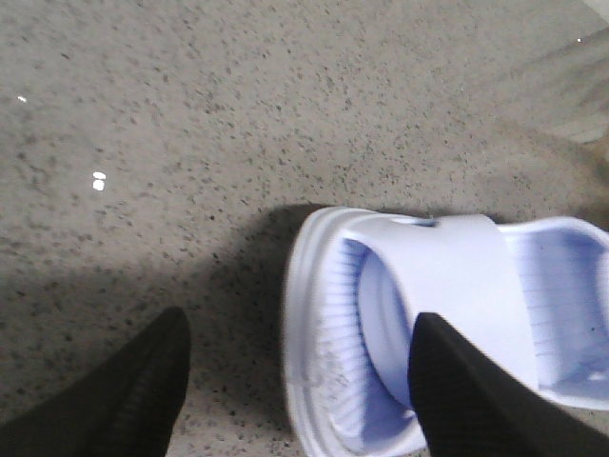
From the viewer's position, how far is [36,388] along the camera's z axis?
141 millimetres

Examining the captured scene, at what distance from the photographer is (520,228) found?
25.8 centimetres

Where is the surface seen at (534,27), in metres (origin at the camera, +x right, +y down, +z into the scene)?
(0.233, -0.185, 0.482)

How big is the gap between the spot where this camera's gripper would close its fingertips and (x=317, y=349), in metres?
0.042

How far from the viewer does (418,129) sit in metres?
0.304

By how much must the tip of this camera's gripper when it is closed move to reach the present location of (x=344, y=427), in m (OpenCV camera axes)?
(0.014, 0.040, 0.041)

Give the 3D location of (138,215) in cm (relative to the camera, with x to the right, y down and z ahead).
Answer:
(-6.1, 0.2, 17.2)

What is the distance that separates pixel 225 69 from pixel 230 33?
0.019 metres

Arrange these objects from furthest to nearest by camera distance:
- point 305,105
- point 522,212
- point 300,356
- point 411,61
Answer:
point 522,212 → point 411,61 → point 305,105 → point 300,356

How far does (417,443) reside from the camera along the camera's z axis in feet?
0.567

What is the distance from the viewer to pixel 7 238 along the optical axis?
144 millimetres

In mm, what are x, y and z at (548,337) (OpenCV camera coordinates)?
(133, 70, 259)

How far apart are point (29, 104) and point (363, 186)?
0.160 meters

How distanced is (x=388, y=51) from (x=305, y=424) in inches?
9.16

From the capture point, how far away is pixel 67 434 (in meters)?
0.063

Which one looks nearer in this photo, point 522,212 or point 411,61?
point 411,61

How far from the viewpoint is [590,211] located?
473 mm

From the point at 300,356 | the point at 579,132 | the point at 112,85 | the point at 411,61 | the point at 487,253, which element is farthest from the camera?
the point at 579,132

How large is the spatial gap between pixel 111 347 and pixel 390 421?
10.1cm

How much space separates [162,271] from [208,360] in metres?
0.038

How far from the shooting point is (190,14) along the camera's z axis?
0.678 feet

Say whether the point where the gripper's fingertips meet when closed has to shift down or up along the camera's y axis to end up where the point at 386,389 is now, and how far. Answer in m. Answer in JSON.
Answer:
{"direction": "down", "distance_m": 0.034}

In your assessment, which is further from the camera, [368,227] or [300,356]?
[368,227]

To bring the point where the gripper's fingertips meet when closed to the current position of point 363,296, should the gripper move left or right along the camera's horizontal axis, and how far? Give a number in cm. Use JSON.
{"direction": "right", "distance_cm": 2.3}

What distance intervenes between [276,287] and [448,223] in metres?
0.084

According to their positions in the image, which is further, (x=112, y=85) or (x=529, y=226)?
(x=529, y=226)

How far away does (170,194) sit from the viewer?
182 millimetres
